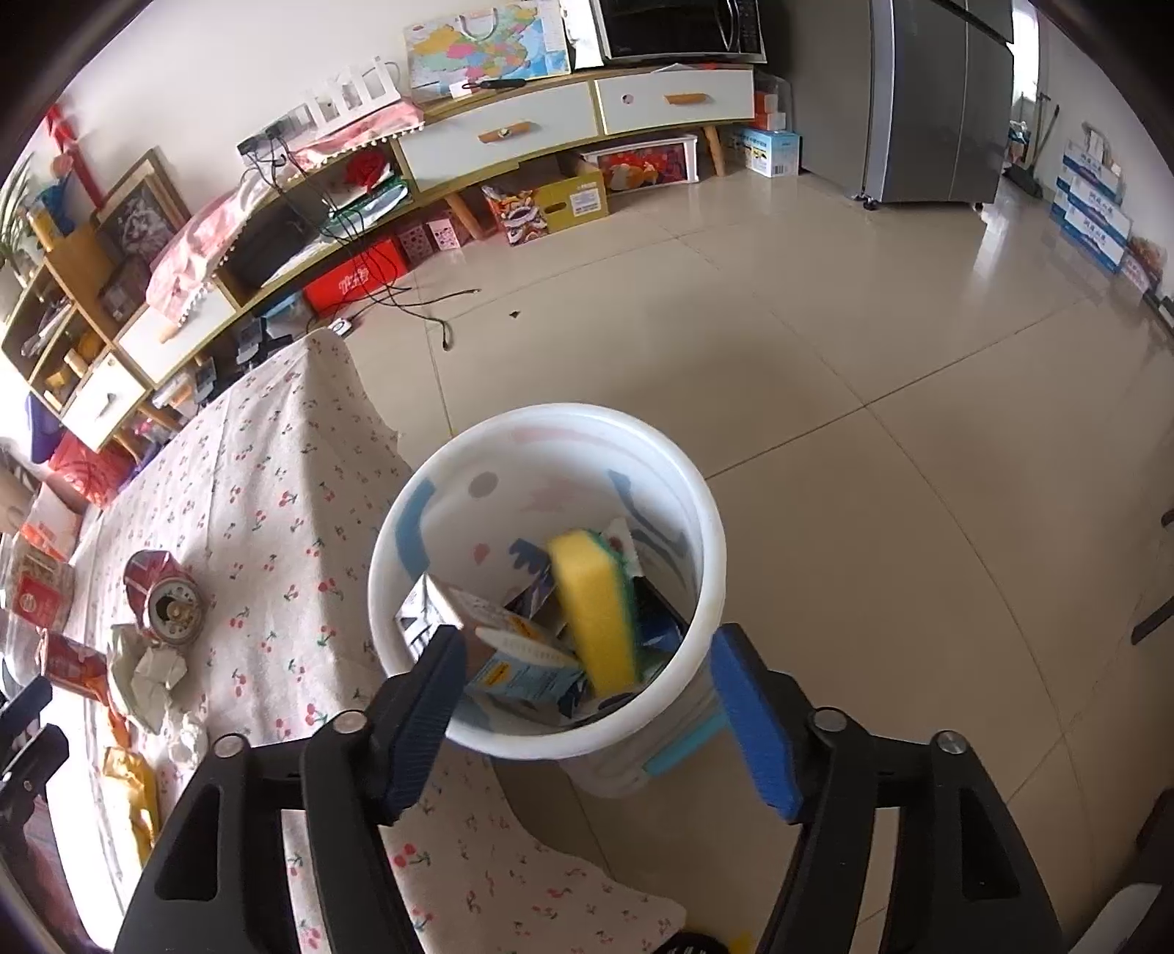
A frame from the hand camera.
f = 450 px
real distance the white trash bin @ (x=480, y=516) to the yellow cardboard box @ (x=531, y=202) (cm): 94
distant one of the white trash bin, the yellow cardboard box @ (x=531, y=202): yellow cardboard box
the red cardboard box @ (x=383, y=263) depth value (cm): 95
